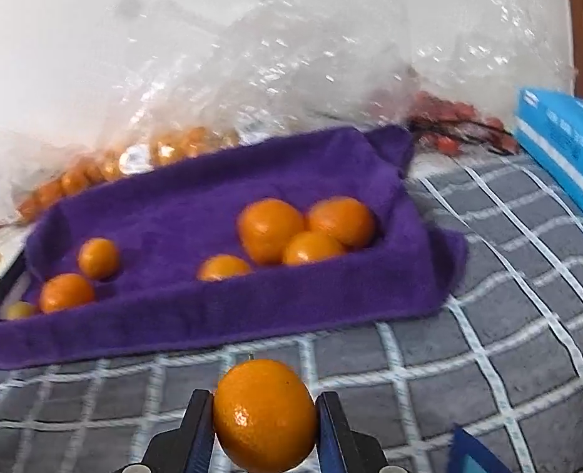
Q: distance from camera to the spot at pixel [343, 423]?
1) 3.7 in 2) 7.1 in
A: 1
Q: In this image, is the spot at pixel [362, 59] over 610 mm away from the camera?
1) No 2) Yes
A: 1
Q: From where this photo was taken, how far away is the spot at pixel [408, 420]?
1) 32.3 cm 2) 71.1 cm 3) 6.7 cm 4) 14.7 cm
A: 4
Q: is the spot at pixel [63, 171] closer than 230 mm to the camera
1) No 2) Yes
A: 1
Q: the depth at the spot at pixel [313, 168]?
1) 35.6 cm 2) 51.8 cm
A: 1
